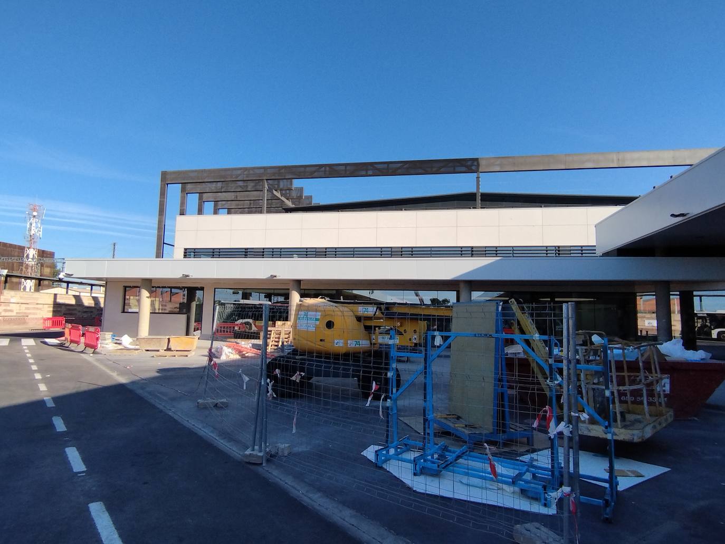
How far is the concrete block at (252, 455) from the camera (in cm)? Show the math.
Edge pixels: (242, 456), (263, 456)
Real span ≈ 29.3 cm
Span in pixels = 263 − 242 = 21 px
Focal length ≈ 420 px
Depth = focal length × real span / span in pixels = 420 × 29.3 / 21 = 586.0 cm
